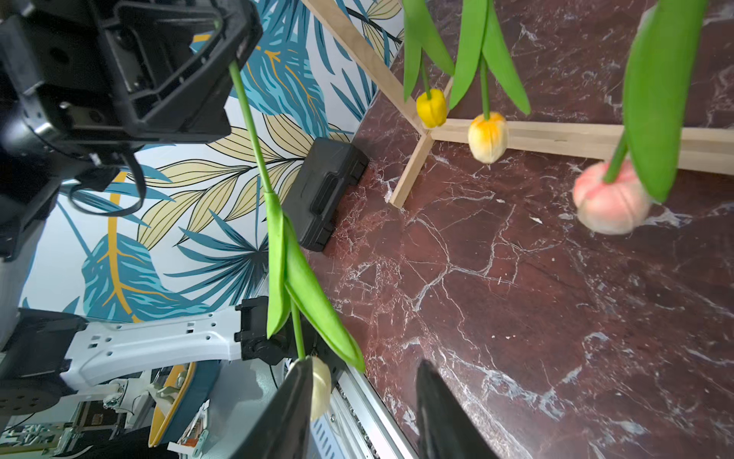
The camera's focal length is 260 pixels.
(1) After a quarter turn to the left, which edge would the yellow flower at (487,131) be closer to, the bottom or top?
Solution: top
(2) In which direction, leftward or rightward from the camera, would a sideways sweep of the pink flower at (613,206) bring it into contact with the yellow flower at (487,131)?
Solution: leftward
